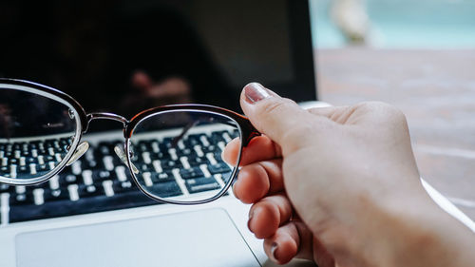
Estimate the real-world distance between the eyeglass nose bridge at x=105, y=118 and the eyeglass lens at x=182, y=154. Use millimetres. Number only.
49

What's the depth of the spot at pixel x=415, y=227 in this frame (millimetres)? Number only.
265

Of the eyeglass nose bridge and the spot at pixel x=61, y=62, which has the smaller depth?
eyeglass nose bridge

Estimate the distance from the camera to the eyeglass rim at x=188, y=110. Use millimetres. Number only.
313

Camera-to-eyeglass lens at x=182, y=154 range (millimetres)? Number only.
356

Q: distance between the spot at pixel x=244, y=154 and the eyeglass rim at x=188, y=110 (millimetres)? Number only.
31

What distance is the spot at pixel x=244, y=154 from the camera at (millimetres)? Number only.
319

